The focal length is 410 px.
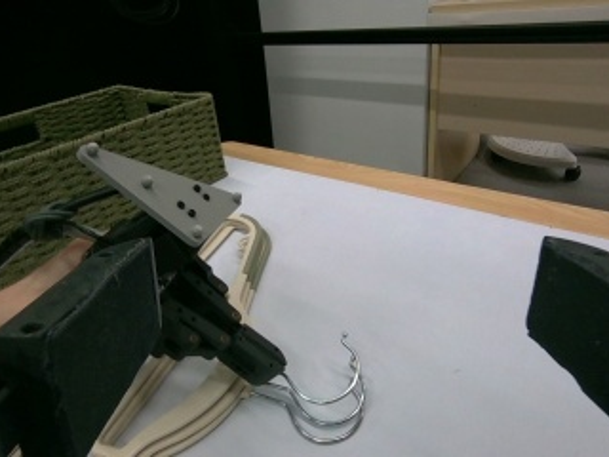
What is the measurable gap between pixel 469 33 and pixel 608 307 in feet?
3.696

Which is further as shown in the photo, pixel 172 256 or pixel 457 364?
pixel 457 364

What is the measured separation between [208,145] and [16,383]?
0.544 meters

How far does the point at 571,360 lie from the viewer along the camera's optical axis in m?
0.085

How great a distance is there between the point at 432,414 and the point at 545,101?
1.321 metres

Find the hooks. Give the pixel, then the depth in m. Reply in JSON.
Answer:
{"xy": [328, 400], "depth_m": 0.273}

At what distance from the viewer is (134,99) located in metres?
0.683

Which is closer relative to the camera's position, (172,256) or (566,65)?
(172,256)

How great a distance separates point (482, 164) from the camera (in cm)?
189.5

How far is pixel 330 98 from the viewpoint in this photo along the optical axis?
1.692m

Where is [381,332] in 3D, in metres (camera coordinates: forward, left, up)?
(0.322, -0.060, -0.081)

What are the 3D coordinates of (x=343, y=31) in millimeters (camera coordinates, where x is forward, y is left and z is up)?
(1230, -117, 588)

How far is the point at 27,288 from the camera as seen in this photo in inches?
8.96

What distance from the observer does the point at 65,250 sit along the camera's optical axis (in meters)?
0.230

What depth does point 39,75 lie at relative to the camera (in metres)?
0.980

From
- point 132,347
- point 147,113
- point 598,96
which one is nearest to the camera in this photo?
point 132,347

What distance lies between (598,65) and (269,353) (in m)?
1.336

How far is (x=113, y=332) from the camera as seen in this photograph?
0.074 meters
